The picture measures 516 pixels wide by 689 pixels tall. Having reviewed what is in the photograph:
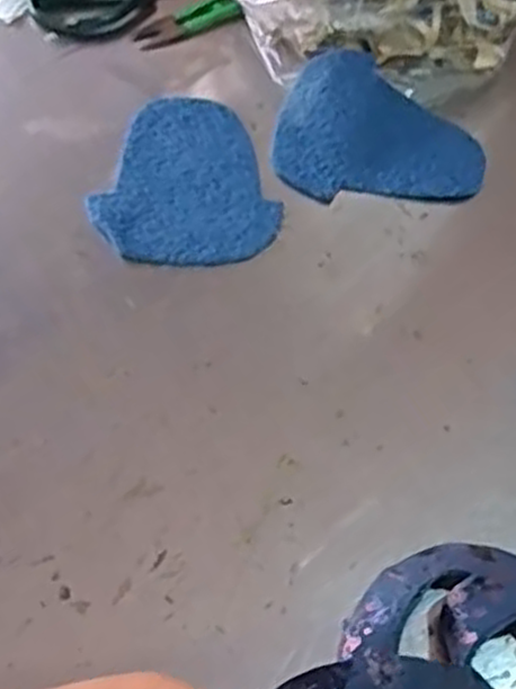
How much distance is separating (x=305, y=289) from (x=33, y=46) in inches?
13.14

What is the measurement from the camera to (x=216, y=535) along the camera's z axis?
0.45m

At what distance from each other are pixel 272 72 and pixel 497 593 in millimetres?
476

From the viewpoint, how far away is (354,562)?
436mm

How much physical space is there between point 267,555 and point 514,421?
0.18 m

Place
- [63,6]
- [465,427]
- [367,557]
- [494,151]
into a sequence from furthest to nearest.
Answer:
[63,6]
[494,151]
[465,427]
[367,557]

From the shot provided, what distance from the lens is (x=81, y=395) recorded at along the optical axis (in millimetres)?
506

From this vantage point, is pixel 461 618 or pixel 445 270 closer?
pixel 461 618

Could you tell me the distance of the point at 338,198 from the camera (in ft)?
2.00

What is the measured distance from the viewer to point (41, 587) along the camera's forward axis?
43.3 centimetres

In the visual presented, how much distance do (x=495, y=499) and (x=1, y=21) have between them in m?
0.56

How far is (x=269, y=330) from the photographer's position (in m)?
0.54

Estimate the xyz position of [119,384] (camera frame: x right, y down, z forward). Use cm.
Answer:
(-8.4, 2.6, 51.1)

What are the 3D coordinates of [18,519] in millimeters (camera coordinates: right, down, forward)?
(-133, 99, 457)

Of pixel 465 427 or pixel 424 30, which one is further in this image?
pixel 424 30

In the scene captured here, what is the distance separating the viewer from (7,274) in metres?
0.56

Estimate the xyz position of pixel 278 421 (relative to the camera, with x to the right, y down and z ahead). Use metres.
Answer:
(0.013, 0.047, 0.492)

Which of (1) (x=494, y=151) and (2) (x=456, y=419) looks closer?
(2) (x=456, y=419)

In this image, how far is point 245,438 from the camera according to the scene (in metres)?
0.48

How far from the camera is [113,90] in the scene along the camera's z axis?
684 millimetres

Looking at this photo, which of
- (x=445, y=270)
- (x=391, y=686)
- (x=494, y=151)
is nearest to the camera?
(x=391, y=686)

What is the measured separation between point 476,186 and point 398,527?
0.954ft

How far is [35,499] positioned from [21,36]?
0.43 meters
